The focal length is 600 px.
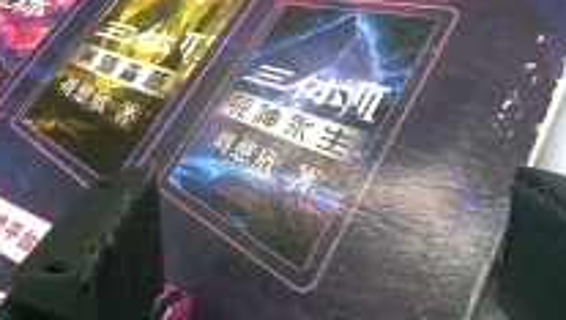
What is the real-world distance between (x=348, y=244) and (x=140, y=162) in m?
0.050

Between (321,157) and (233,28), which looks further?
(233,28)

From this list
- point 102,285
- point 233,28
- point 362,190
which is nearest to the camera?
point 102,285

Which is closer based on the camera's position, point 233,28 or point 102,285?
point 102,285

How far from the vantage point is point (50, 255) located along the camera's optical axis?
0.065 m

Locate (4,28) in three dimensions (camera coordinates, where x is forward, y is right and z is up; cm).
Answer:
(16.5, -7.7, 3.6)

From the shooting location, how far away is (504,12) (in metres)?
0.128

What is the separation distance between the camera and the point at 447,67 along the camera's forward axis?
0.406 feet

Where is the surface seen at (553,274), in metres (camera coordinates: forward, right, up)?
(0.080, 0.037, -0.016)

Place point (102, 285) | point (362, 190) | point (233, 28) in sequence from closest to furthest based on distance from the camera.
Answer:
point (102, 285) → point (362, 190) → point (233, 28)

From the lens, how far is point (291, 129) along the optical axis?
0.124 meters

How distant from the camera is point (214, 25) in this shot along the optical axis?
146 mm

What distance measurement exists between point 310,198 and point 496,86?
0.043 metres

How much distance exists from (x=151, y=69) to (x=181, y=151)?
0.088ft

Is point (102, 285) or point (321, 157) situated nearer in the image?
point (102, 285)

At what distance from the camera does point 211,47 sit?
0.142 m

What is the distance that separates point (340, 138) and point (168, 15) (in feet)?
0.199

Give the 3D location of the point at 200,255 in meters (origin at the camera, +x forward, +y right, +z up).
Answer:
(0.114, -0.016, -0.018)

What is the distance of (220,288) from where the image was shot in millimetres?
109

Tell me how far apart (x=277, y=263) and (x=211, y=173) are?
26mm

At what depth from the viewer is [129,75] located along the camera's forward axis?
0.144 metres

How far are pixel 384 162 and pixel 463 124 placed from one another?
0.017 meters

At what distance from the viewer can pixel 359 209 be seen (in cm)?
11.1
